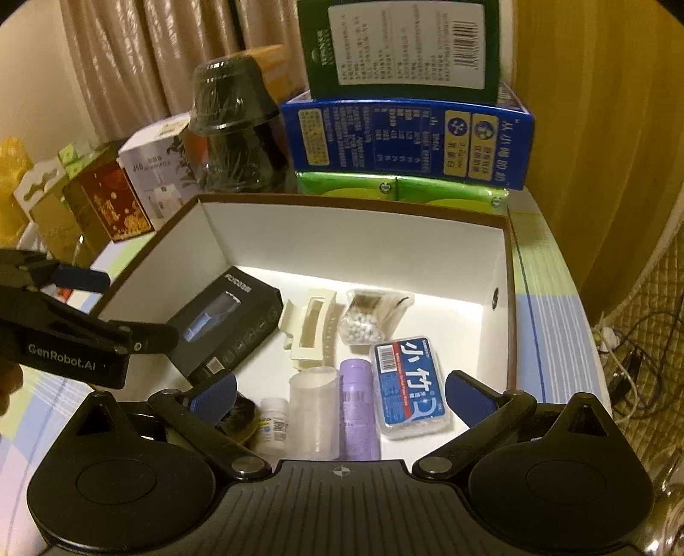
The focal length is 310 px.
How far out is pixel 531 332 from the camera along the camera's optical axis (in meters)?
0.299

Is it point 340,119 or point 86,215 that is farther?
point 86,215

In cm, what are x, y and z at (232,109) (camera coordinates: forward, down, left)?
(30.9, -21.5, 12.5)

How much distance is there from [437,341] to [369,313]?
0.079 metres

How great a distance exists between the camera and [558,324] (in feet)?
0.981

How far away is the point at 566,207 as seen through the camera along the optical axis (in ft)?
1.712

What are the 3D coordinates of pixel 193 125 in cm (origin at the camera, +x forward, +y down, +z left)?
(33.0, -21.3, 18.4)

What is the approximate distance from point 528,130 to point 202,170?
0.427 m

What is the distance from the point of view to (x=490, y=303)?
0.936ft

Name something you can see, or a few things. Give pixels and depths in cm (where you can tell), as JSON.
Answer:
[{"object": "black FLYCO shaver box", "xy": [231, 324], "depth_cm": 29.9}, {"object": "cream hair clip", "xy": [309, 329], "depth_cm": 30.7}, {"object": "clear cup", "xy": [314, 408]}, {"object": "open white storage box", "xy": [342, 239], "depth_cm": 32.6}, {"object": "blue floss-pick case", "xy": [408, 387], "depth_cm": 25.0}, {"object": "purple tube", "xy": [357, 410], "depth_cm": 24.9}]

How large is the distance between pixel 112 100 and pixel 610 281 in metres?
2.323

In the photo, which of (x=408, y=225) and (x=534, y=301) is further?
(x=534, y=301)

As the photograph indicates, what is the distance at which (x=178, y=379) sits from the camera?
0.312 meters

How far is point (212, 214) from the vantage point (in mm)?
364

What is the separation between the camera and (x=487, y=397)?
95mm

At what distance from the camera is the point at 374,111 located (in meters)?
0.299

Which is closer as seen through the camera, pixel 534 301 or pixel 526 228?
pixel 534 301

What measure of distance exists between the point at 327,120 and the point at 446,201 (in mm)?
164
